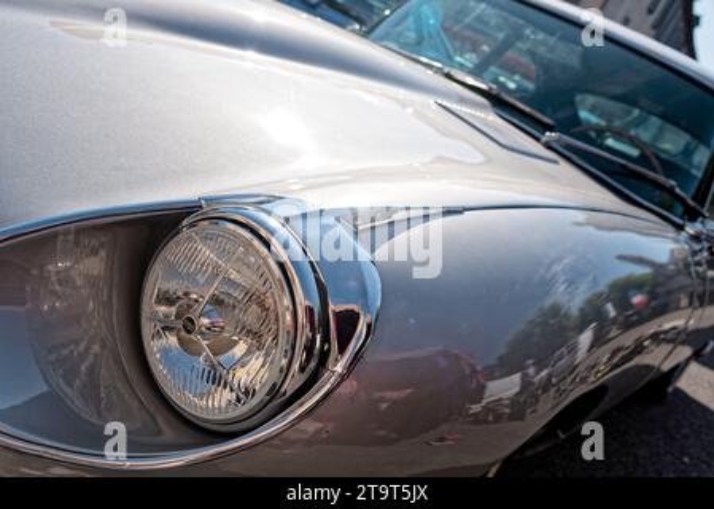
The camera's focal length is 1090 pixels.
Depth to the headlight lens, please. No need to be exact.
That's 91 cm.

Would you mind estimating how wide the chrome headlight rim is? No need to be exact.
Something like 17 cm.

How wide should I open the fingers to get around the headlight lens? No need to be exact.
The headlight lens: about 17 cm.

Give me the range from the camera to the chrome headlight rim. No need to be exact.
Depth: 89 cm.

